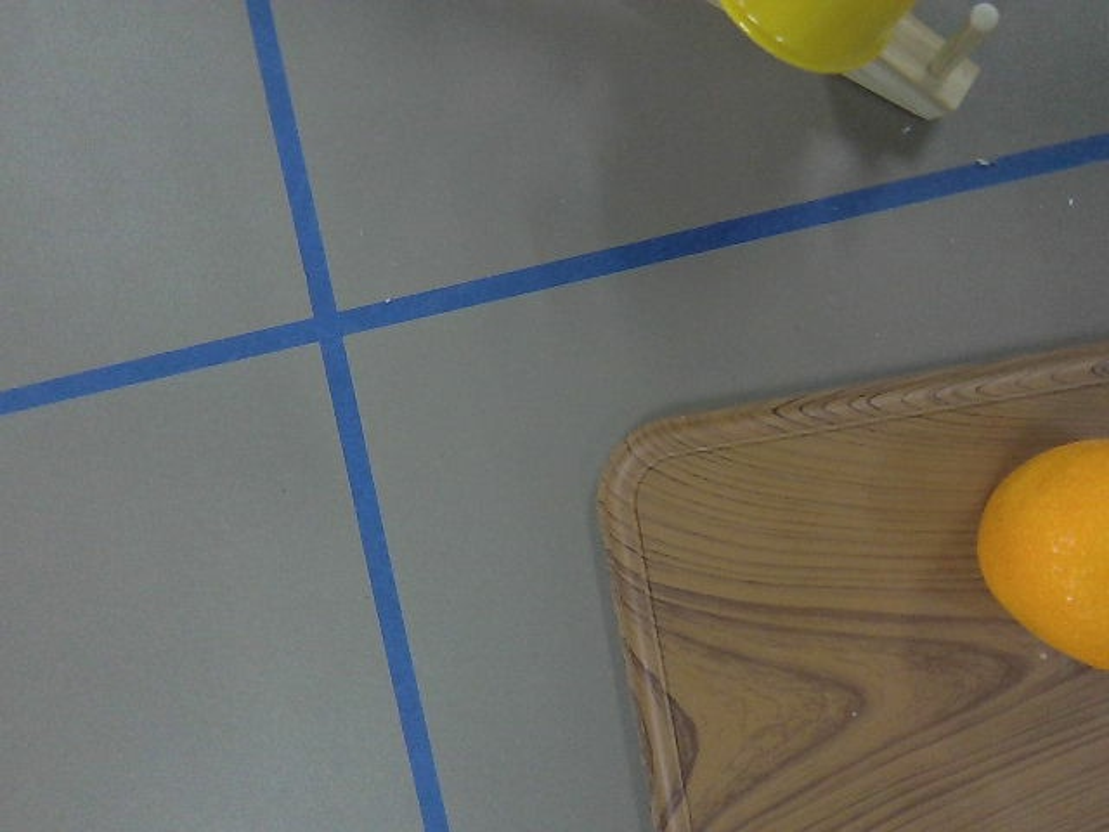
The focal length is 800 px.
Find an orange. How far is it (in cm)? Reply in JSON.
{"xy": [1054, 555], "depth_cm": 25.1}
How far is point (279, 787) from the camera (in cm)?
33.6
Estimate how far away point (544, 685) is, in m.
0.324
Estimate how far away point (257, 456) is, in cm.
33.5
